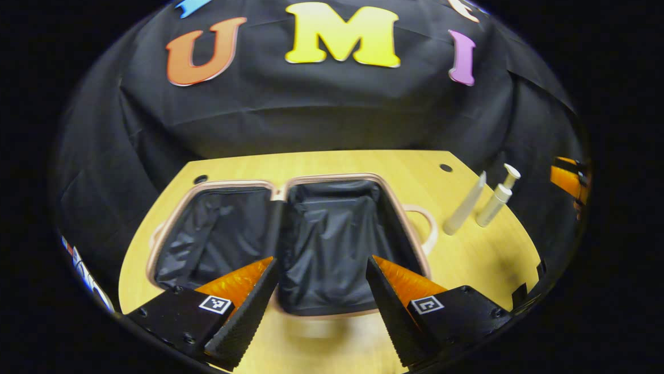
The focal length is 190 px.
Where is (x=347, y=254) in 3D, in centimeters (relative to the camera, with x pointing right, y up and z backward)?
(2.7, -13.2, -28.7)

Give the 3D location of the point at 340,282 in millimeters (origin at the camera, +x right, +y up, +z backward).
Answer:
(14, -169, -243)

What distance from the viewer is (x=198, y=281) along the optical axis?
0.187 meters

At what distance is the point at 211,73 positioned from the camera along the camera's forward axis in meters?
0.347

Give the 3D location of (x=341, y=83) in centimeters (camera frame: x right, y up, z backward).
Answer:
(2.9, 33.6, -43.9)

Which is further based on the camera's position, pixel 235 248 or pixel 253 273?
pixel 235 248

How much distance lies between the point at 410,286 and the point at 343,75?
0.543 m

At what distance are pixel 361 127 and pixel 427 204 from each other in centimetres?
33.6

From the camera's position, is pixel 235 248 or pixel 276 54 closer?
pixel 235 248

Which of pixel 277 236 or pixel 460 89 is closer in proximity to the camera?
pixel 277 236

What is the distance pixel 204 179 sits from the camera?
45.1cm

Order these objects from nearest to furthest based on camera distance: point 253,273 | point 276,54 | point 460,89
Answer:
point 253,273
point 276,54
point 460,89

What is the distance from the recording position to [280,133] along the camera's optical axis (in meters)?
0.529

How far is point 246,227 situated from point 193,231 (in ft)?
0.385

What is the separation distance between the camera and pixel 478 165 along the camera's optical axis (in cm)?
67.2

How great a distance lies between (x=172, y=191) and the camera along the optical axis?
15.16 inches

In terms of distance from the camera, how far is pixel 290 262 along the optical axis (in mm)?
266

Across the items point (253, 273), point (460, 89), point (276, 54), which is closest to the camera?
point (253, 273)

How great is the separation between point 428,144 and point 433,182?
0.777 feet

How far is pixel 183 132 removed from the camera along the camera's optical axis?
44.4 cm

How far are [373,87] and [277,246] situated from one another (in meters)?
0.525

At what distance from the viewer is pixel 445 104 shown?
0.491 meters

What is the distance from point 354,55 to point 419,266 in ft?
1.908
